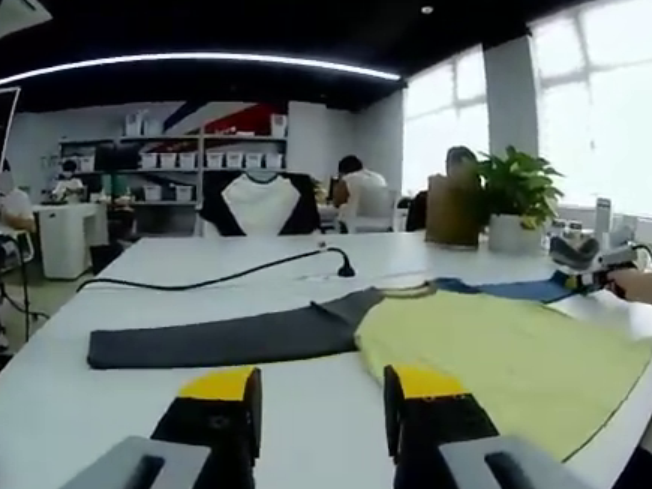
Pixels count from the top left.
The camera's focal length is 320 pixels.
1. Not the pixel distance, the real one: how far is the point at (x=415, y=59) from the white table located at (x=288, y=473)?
About 4.39 metres.
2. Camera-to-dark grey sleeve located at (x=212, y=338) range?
The dark grey sleeve located at (x=212, y=338) sits about 0.35 metres away.
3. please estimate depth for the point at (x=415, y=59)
It's about 3.51 metres away.
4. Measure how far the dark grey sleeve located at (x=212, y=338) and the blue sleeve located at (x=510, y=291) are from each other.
The distance is about 0.53 metres.
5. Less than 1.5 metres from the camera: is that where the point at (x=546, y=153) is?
No.
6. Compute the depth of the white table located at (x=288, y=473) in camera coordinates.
Its depth is about 0.17 metres.
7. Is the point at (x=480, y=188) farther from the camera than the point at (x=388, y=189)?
No.
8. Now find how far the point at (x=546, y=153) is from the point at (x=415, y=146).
2.12 metres
